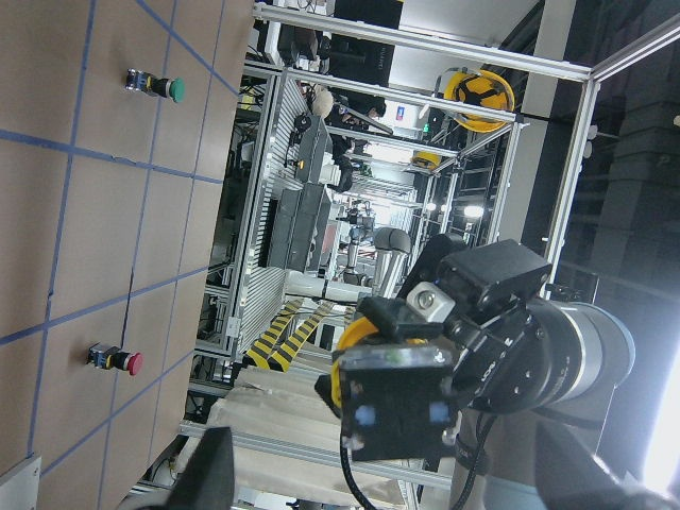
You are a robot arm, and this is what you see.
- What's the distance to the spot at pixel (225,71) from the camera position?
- 1.183 m
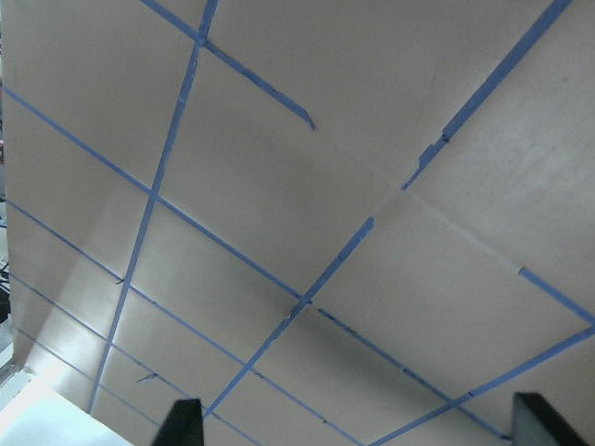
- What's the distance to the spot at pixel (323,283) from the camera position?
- 0.629 m
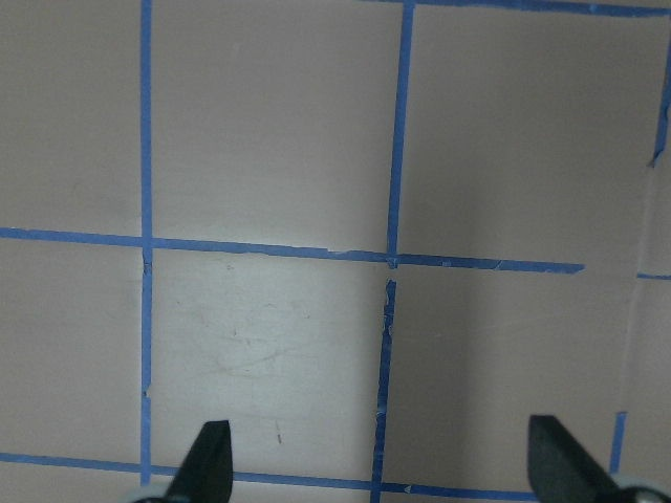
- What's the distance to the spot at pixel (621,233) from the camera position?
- 0.466 m
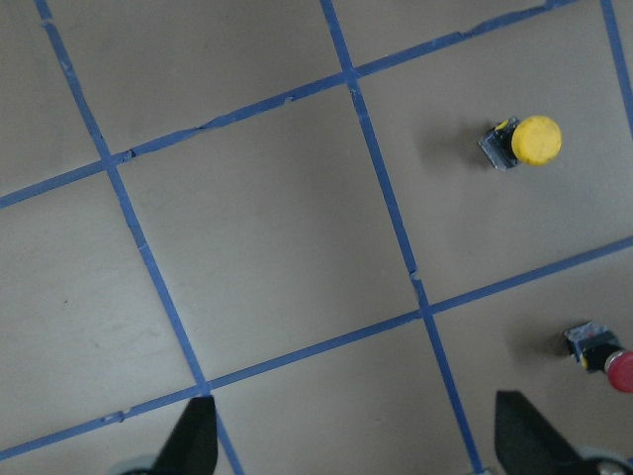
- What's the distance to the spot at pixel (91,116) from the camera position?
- 0.421 m
